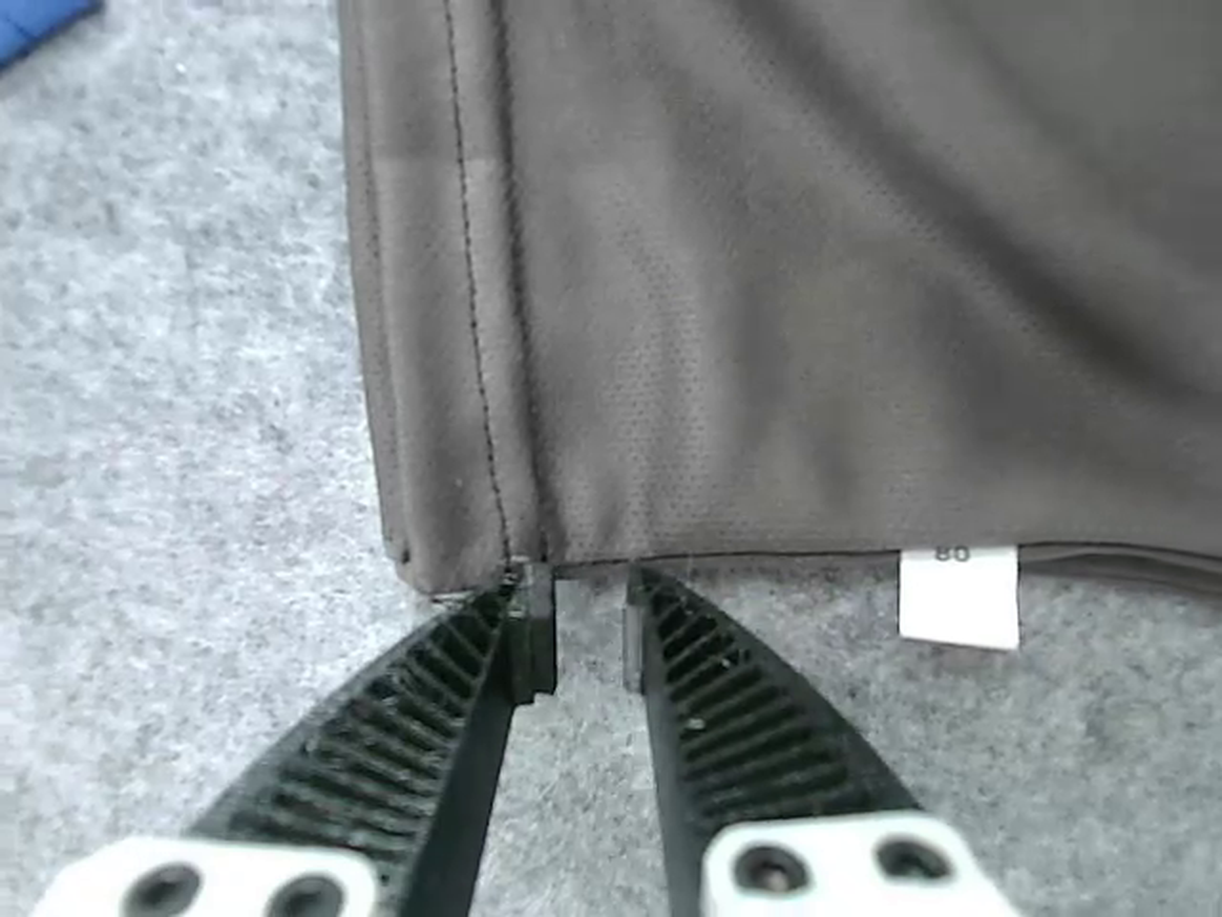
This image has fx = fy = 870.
Question: How wide does the white tag at (957, 591) measure? (Unit: millimetres)
Answer: 17

Question: Can you tell how far the white tag at (957, 591) is from the camera? (Unit: millimetres)
Answer: 129

